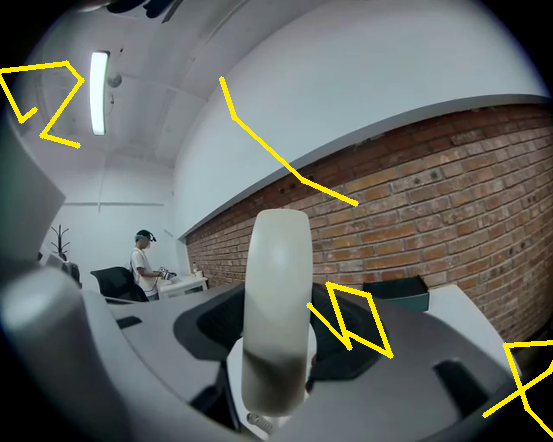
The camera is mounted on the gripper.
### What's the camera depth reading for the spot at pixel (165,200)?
approximately 7 ft

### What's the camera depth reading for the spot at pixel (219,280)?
approximately 4 ft

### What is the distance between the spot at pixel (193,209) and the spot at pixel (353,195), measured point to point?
approximately 5 ft

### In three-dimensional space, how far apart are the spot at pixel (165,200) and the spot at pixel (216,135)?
approximately 7 ft

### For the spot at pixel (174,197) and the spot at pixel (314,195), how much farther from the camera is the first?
approximately 5 ft

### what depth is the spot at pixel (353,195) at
approximately 2 ft

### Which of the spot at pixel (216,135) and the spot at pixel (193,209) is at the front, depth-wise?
the spot at pixel (216,135)

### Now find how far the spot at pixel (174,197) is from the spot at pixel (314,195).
approximately 9 ft

